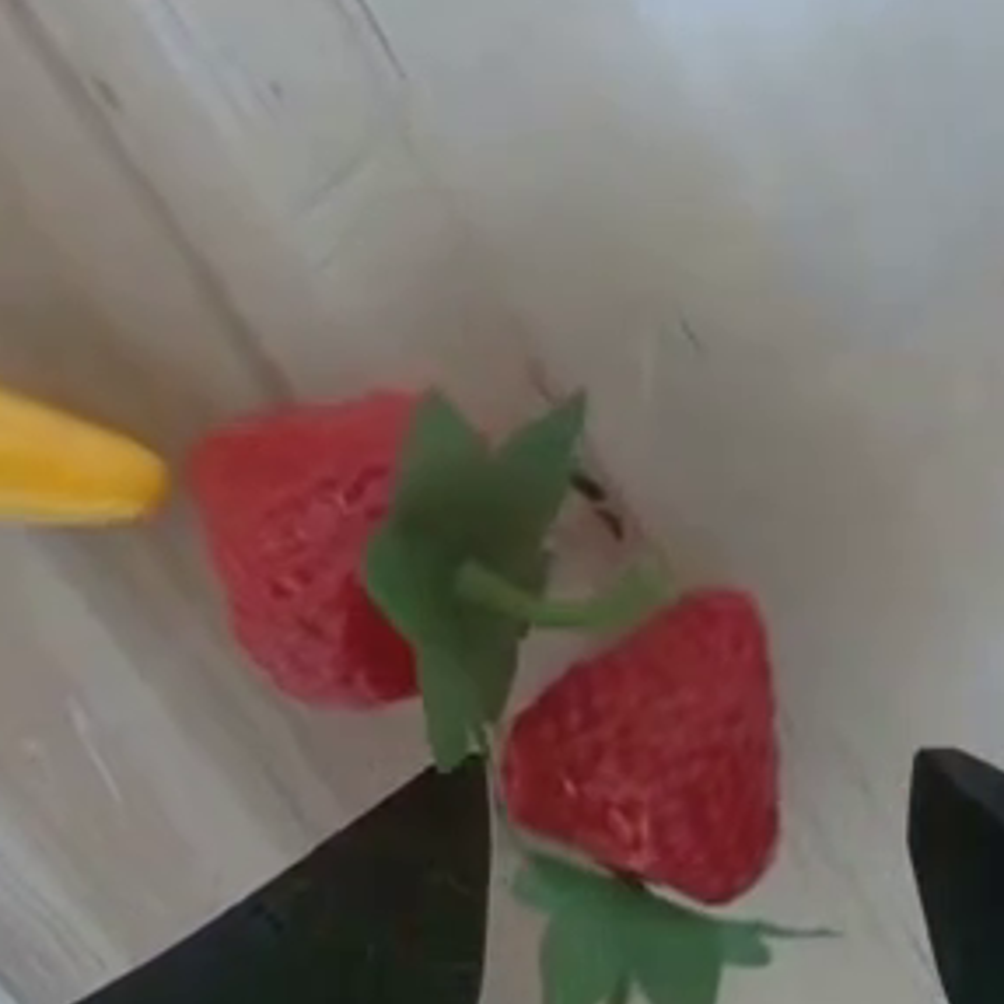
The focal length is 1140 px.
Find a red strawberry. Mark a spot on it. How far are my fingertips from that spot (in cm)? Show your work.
Where the fingertips would meet: at (701, 792), depth ≈ 10.9 cm
Red strawberry: at (292, 474), depth ≈ 10.7 cm
Forward = object depth - fingertip depth = 10.7 - 10.9 = -0.2 cm
Right of the fingertips ≈ -3.9 cm
Down from the fingertips ≈ -3.0 cm
Straight-line distance = sqrt(forward^2 + right^2 + down^2) = sqrt((-0.2)^2 + (-3.9)^2 + (-3.0)^2) = 4.9 cm
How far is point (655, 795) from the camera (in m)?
0.115
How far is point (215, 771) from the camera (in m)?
0.141
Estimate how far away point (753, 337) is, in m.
0.126
